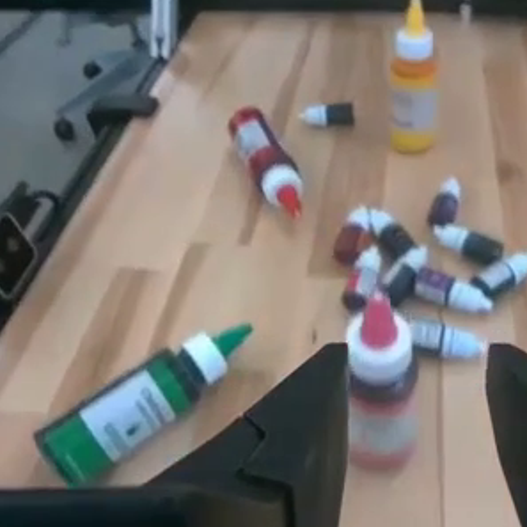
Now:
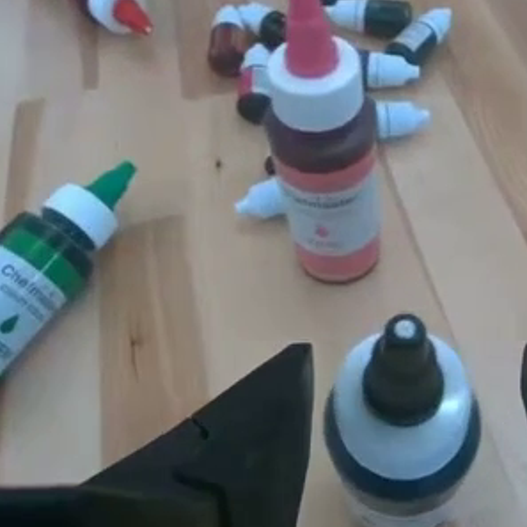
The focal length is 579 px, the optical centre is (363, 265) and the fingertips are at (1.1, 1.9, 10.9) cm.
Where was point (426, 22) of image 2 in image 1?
[510, 265]
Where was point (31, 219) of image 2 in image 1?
[170, 355]
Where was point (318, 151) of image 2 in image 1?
[368, 389]
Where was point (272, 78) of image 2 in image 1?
[347, 334]
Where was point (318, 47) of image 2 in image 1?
[384, 325]
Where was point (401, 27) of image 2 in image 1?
[489, 262]
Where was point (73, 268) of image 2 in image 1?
[186, 398]
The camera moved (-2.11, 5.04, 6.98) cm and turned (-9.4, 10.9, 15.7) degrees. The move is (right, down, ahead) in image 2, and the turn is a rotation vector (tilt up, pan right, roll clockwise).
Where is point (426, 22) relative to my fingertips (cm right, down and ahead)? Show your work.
Same point in image 1: (510, 265)
Lens distortion: small
With the camera's turn undone = (510, 265) rotated by (9.4, -10.9, -15.7) degrees = (381, 147)
Parallax in y = 147 − 22 = 125 px
Pixels from centre = 147 − 265 = -118 px
Depth = (focal length × move down − pixels from centre × move ahead) ÷ parallax = (579 × 5.04 − (-118) × 6.98) ÷ 125 = (2918.16 − (-823.64)) ÷ 125 = 3741.8 ÷ 125 = 29.9 cm
Right of the camera ≈ 3.3 cm
Down from the camera ≈ -12.7 cm
Offset = (right, down, depth) − fingertips = (3.3, -12.7, 29.9) − (1.1, 1.9, 10.9) = (2.2, -14.6, 19.0) cm
Would closing now pinch that exact spot? no
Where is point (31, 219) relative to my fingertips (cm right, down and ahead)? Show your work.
Same point in image 1: (170, 355)
Lens distortion: small
With the camera's turn undone = (170, 355) rotated by (9.4, -10.9, -15.7) degrees = (66, 331)
Parallax in y = 331 − 219 = 112 px
Pixels from centre = 331 − 265 = 66 px
Depth = (focal length × move down − pixels from centre × move ahead) ÷ parallax = (579 × 5.04 − 66 × 6.98) ÷ 112 = (2918.16 − 460.68) ÷ 112 = 2457.48 ÷ 112 = 21.9 cm
Right of the camera = (x − centre x) × depth ÷ focal length = (31 − 363) × 21.9 ÷ 579 = -12.6 cm
Down from the camera = (y − centre y) × depth ÷ focal length = (219 − 265) × 21.9 ÷ 579 = -1.7 cm
Offset = (right, down, depth) − fingertips = (-12.6, -1.7, 21.9) − (1.1, 1.9, 10.9) = (-13.7, -3.6, 11.0) cm
Would closing now pinch that exact spot? no
